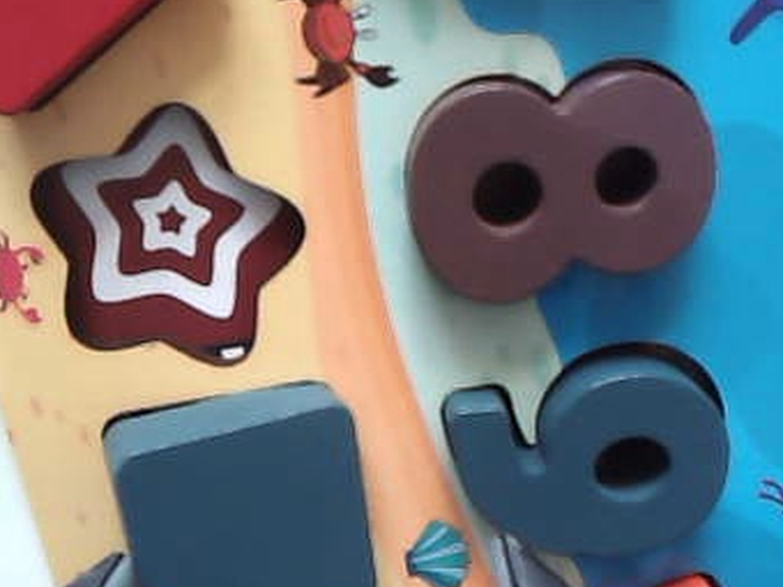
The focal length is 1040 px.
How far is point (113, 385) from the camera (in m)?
0.151
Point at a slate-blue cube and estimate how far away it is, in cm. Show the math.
Location: (240, 496)
Endpoints: (129, 547), (361, 490)
Span in pixels = √((361 − 129)² + (547 − 490)²) = 239 px
Actual span ≈ 3.2 cm
Depth = focal length × actual span / span in pixels = 1040 × 3.2 / 239 = 13.9 cm
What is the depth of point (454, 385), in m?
0.152
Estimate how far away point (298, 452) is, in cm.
14.1
